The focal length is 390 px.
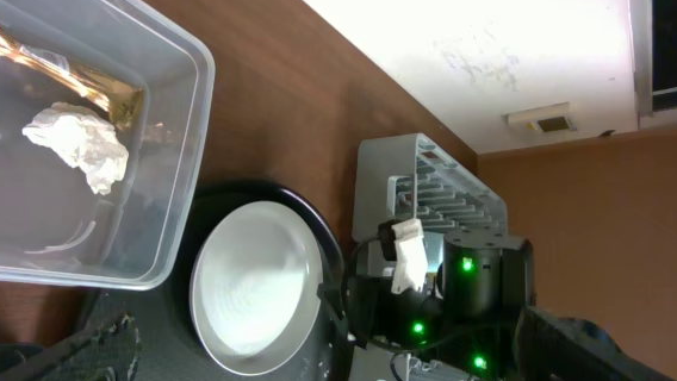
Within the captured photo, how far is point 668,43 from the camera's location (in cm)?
72.8

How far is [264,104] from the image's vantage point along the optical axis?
484 mm

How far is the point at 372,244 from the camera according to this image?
1.902 feet

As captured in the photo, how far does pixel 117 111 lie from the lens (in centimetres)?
31.2

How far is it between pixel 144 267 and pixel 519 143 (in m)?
0.982

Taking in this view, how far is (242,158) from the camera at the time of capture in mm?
448

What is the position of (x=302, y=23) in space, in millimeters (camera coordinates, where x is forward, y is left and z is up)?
(556, 53, 241)

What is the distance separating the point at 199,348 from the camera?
0.380 meters

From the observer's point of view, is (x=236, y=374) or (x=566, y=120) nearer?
(x=236, y=374)

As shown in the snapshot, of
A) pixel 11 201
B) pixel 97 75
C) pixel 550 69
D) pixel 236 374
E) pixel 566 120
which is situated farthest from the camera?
pixel 566 120

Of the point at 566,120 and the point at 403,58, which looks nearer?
the point at 403,58

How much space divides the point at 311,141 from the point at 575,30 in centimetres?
44.0

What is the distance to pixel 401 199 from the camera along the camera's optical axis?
58.0cm

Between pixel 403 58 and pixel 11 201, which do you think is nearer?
pixel 11 201

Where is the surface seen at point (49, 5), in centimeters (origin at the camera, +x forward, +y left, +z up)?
(25.7, 19.7, 12.6)

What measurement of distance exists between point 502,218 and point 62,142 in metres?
0.876

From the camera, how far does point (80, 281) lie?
220mm

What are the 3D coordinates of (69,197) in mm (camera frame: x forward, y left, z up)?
(297, 211, -5)

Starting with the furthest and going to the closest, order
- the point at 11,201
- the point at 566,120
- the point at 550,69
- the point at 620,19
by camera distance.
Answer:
the point at 566,120 → the point at 550,69 → the point at 620,19 → the point at 11,201

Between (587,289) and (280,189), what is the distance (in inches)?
31.85

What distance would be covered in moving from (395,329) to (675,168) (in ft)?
2.818

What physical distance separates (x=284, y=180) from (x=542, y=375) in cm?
43.4

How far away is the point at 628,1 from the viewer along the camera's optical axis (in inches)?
21.19
